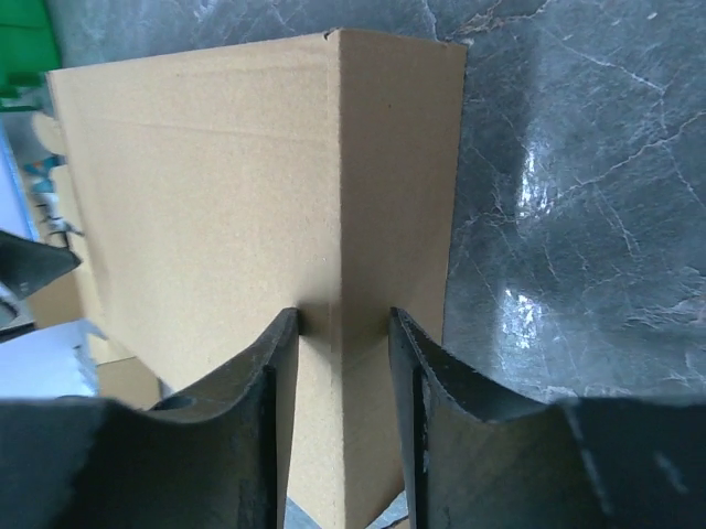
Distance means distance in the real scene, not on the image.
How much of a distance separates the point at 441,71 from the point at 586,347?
0.101 metres

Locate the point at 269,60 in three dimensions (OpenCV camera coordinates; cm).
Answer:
(-2.3, -5.8, 12.1)

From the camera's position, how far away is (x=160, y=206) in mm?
200

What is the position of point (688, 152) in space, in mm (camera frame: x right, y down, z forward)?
(87, -29, 110)

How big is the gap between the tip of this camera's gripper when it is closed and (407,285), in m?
0.025

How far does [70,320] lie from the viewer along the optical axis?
0.621 m

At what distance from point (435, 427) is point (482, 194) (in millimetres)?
101

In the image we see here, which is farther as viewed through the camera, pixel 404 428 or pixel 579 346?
pixel 579 346

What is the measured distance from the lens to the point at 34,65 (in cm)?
41.5

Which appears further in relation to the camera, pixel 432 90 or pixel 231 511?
pixel 432 90

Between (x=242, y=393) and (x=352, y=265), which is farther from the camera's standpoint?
(x=352, y=265)

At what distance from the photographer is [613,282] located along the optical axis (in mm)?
131

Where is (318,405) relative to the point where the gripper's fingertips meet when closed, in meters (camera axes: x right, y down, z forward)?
(-0.009, 0.031, 0.004)

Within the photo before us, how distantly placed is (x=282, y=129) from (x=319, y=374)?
0.263 ft

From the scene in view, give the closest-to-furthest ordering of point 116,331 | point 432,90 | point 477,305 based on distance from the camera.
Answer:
point 432,90 < point 477,305 < point 116,331

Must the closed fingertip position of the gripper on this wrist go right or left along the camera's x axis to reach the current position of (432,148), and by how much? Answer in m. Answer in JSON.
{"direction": "right", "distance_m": 0.029}

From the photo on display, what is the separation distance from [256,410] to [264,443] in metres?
0.010

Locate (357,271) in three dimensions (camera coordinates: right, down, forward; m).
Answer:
(0.002, 0.002, 0.130)

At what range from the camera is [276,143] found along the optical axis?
13.0 cm

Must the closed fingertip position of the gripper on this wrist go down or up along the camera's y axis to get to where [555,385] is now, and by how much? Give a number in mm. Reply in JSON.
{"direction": "down", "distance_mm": 25}

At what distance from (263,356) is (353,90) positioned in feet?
0.228

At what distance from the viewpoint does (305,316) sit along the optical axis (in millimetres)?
144

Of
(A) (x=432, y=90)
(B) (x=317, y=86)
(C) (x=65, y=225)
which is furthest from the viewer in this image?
(C) (x=65, y=225)

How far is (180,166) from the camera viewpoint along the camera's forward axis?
175 mm

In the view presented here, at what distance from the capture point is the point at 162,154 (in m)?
0.183

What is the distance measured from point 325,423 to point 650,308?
0.361 ft

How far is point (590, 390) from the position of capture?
145 mm
